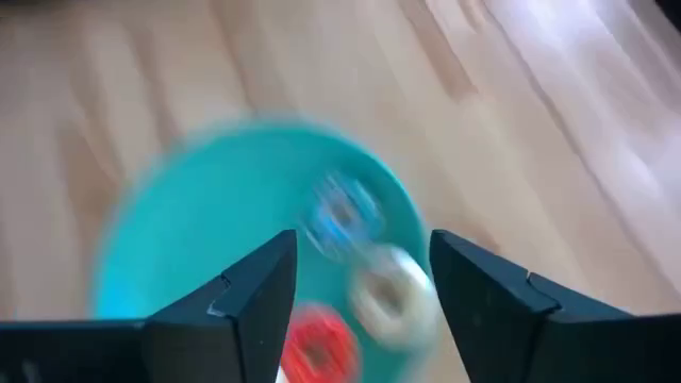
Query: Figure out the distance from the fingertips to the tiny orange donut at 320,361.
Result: About 11.1 centimetres
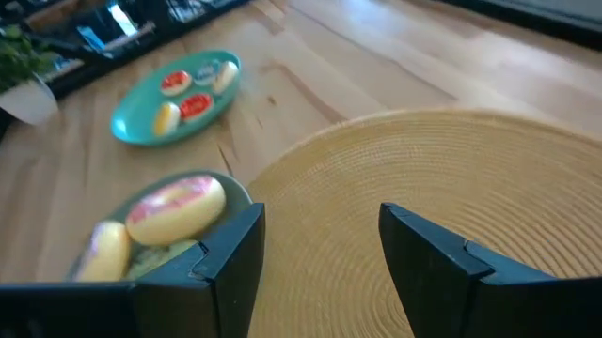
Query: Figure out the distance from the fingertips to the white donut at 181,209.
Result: About 16.3 centimetres
